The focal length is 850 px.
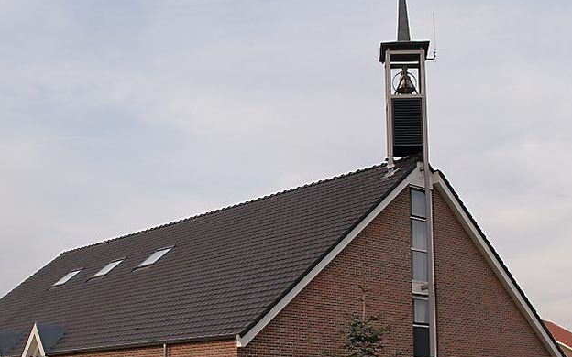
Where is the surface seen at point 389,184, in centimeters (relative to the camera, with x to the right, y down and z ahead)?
(285, 17, 2352)

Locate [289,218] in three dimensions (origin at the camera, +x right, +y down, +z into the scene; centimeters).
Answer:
(10, 118, 2509)

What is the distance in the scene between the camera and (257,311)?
64.6 feet

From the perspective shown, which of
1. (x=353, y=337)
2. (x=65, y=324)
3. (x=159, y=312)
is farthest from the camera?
(x=65, y=324)

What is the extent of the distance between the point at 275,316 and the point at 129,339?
5586mm

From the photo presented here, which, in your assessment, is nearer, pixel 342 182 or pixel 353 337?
pixel 353 337

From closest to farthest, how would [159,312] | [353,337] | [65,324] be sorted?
[353,337] < [159,312] < [65,324]

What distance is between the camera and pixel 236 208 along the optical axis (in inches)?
1153

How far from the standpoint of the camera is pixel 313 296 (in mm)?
20943

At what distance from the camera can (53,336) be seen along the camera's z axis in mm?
27698

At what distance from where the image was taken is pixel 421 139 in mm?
24798

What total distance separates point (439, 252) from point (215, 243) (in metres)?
7.01

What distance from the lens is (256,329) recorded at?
19.2m

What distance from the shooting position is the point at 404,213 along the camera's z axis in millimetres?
23980

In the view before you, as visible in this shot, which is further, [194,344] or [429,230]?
[429,230]

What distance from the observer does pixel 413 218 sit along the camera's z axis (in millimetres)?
24427

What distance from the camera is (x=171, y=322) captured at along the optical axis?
22.5 metres

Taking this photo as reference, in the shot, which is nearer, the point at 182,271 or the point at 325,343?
the point at 325,343

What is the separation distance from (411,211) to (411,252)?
3.90 ft

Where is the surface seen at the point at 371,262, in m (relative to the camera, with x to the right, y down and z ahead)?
(2.29, 2.24, 22.64)

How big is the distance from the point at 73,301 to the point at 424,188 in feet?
45.9

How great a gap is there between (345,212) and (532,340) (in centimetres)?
838

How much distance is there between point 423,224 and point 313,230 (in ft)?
12.0
